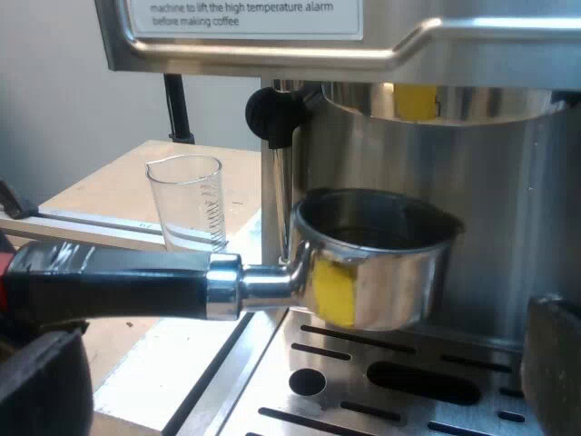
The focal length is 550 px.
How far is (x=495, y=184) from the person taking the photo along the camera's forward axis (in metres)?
0.27

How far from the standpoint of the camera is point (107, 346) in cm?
40.1

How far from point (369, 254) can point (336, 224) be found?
0.06 metres

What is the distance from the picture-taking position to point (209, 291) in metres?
0.20

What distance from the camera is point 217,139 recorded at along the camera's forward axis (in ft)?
3.96

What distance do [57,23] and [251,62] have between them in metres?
1.24

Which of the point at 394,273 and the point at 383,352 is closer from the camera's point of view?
the point at 394,273

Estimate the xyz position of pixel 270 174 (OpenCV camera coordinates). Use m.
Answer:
(-0.015, -0.029, 0.306)

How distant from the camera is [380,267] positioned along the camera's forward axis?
186 millimetres

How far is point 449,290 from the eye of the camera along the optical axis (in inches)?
11.84

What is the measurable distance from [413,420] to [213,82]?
98.0 centimetres

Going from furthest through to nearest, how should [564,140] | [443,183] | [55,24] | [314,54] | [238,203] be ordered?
[55,24] → [238,203] → [443,183] → [564,140] → [314,54]

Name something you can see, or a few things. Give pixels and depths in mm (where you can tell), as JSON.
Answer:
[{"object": "clear measuring glass", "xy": [188, 202]}, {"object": "metal holder", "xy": [372, 263], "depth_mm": 186}]

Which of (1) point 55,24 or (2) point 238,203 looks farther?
(1) point 55,24

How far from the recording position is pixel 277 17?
0.15 metres

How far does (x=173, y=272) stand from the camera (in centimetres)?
20.3

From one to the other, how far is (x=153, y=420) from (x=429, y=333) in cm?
15.4

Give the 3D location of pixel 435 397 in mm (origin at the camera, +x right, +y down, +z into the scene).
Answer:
(68, 84, 278)
